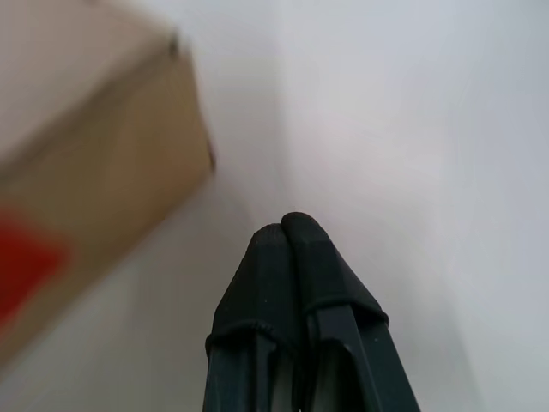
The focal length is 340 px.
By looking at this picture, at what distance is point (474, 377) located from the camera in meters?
0.092

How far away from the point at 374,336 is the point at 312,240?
0.90 inches

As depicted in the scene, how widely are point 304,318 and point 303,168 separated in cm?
7.5

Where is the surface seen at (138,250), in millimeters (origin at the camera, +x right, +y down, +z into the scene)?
(-41, 15, 107)

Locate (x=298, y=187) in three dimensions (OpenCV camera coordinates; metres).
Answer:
(0.011, -0.005, 0.122)

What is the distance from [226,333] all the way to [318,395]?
20mm

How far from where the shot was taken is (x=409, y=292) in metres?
0.104

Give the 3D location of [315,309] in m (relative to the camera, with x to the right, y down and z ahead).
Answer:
(0.008, 0.019, 0.059)

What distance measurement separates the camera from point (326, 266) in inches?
2.62

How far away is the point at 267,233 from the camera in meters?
0.079

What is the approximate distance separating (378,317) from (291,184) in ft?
0.224

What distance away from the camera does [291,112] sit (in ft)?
0.457

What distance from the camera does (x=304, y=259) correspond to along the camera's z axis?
0.068 m

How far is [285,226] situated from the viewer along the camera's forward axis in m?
0.084

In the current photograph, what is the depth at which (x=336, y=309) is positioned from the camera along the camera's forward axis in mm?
59

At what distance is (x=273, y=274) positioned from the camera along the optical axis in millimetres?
66
